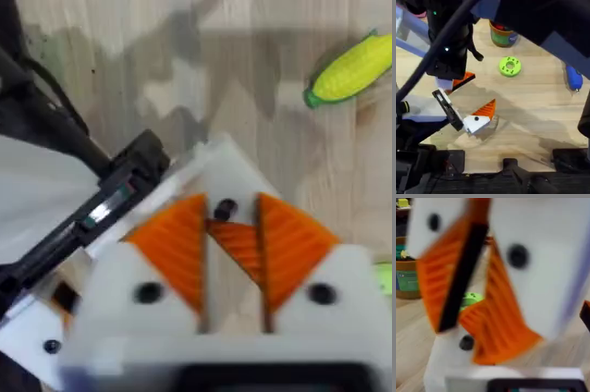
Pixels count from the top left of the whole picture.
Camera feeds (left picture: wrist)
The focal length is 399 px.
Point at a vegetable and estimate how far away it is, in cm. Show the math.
Position in the image: (358, 67)
Edges: (343, 52), (367, 87)
Apparent span = sqrt((367 - 343)^2 + (87 - 52)^2) = 42 px
True span: about 3.5 cm
Depth = focal length * true span / apparent span = 399 * 3.5 / 42 = 33.2 cm
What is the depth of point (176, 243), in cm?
15.2
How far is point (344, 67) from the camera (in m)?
0.325
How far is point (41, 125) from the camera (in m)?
0.186
